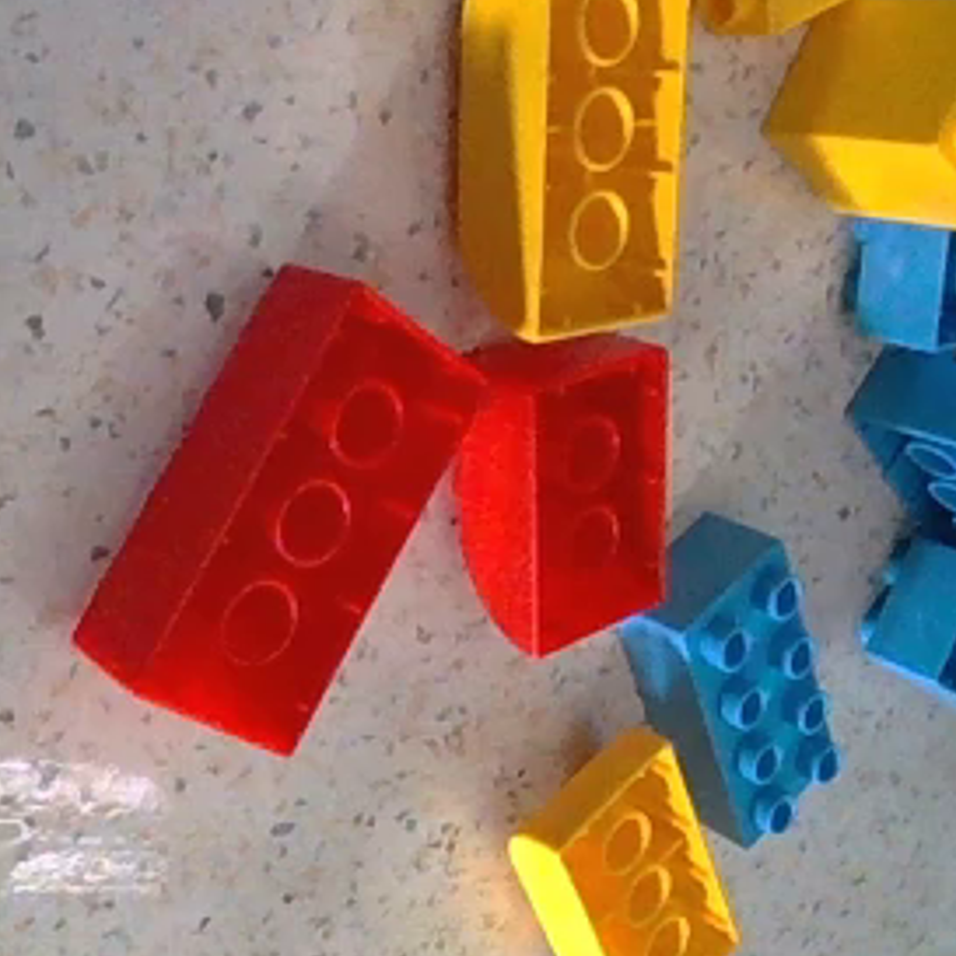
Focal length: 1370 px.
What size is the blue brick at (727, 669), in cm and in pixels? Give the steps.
Physical span ≈ 6.5 cm
Edges: (685, 532), (778, 830)
Span in the image = sqrt((778 - 685)^2 + (830 - 532)^2) = 312 px
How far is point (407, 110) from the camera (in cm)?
21.5
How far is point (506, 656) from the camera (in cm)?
25.7
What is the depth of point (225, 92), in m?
0.20
